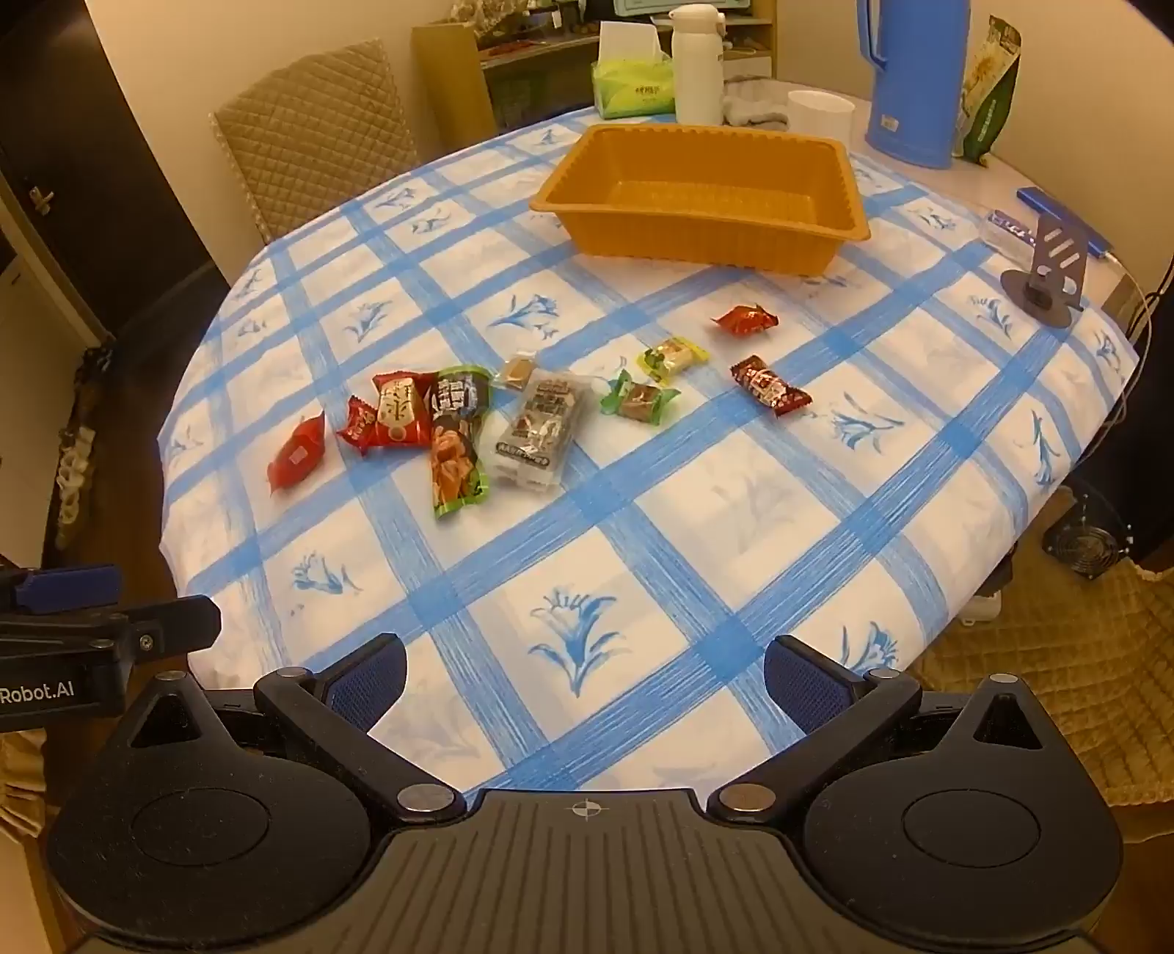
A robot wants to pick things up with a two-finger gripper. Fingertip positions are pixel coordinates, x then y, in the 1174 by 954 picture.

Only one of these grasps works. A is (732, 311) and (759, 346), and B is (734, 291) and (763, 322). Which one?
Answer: A

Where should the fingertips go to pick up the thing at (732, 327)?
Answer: [[701, 333], [785, 322]]

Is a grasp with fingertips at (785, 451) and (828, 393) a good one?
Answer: No

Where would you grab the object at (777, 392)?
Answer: [[745, 409], [787, 377]]

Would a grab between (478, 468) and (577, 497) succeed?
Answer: No

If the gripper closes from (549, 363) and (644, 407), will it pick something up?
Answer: No

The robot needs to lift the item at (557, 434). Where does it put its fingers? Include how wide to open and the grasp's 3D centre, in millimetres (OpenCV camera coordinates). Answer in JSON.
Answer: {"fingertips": [[490, 413], [612, 443]], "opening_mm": 89, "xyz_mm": [-25, -52, 354]}

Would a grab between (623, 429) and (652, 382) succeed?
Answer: Yes

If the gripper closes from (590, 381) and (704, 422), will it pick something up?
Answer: No

